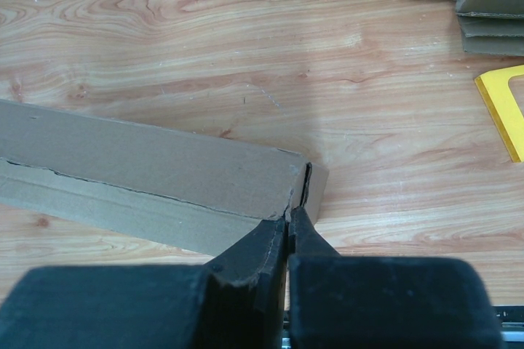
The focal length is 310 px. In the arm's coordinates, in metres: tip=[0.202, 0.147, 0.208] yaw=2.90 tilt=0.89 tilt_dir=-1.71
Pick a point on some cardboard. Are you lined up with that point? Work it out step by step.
Cardboard: at (177, 188)
Going straight down, the gripper lands at: (320, 190)
Error right in the image ≈ -0.066 m
Error up in the image ≈ 0.009 m
Image right, in the arm's axes = (cos(yaw), sin(yaw)) = (cos(2.90), sin(2.90)) = (-0.971, 0.239)
Image up, in the arm's axes = (-sin(yaw), cos(yaw)) = (-0.239, -0.971)
Move = error right × image right + error up × image up = -0.066 × (-0.971, 0.239) + 0.009 × (-0.239, -0.971) = (0.062, -0.025) m
Target = tip + move = (0.202, 0.147) + (0.062, -0.025) = (0.264, 0.122) m
Length of the move = √(0.062² + (-0.025)²) = 0.067 m
Lined up (within 0.02 m)? 0.067 ≥ 0.02, so no
